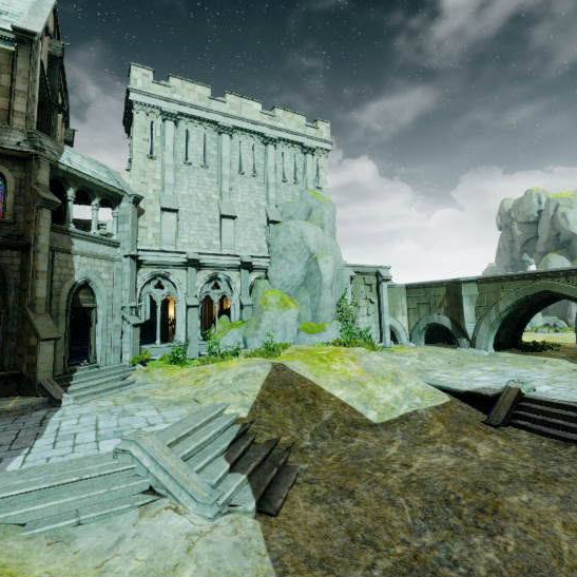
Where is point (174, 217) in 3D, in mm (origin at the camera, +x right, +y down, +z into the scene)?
(-6349, -3967, 18429)

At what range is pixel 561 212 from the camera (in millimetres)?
45590

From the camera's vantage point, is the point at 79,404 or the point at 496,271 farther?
the point at 496,271

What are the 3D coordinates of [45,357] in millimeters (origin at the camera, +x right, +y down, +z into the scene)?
(-8803, 2452, 12190)

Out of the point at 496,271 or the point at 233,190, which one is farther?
the point at 496,271

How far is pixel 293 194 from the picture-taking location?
23205mm

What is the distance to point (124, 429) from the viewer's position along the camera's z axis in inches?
361

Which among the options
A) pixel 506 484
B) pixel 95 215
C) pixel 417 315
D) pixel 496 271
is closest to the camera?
pixel 506 484

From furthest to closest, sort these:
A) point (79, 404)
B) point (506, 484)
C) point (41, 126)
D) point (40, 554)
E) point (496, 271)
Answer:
point (496, 271) > point (41, 126) > point (79, 404) > point (506, 484) > point (40, 554)

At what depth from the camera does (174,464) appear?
7.25 meters

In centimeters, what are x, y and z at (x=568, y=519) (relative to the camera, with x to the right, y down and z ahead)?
(535, 440, 684)

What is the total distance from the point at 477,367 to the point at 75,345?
27.8m

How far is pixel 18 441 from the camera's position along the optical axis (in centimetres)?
844

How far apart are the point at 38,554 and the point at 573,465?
11313 millimetres

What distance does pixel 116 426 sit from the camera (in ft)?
31.0

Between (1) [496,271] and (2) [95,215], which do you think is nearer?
(2) [95,215]

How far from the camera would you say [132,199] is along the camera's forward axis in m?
17.0

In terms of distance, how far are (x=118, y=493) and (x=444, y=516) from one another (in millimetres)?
6482

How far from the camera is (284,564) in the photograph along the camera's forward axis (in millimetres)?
5633

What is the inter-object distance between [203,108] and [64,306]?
13.9 meters

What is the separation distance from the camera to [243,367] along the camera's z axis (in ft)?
48.4

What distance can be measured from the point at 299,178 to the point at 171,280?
1144cm

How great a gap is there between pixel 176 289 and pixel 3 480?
42.3ft
